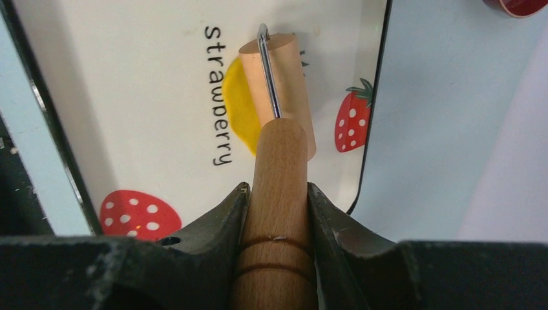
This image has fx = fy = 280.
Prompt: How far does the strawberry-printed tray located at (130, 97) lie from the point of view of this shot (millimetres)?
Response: 179 millimetres

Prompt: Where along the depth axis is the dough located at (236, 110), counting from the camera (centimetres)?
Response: 22.0 centimetres

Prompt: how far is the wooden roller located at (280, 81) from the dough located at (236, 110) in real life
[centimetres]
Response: 5.6 centimetres

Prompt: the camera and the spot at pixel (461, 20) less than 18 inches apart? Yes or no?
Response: Yes

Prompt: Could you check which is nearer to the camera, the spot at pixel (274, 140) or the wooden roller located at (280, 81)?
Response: The spot at pixel (274, 140)

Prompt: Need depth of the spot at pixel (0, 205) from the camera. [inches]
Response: 6.7 inches

